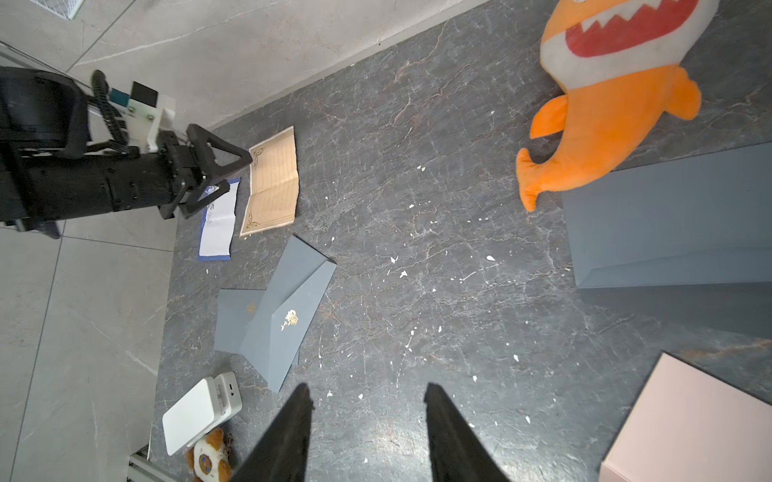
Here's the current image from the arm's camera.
Applying a synthetic depth-of-field filter focused right near the lens, which would lose more detail, the envelope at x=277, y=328 or the orange plush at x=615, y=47? -> The envelope
Turn the picture upside down. Is the orange plush now to the right or left of the envelope? -> Left
If the orange plush is handed over to where the envelope sits, which way does it travel in the image, right or left? -> Left
Suppose the gripper picks items starting from the bottom of the frame and working up. Which of the envelope or the orange plush does it pick first? -> The envelope
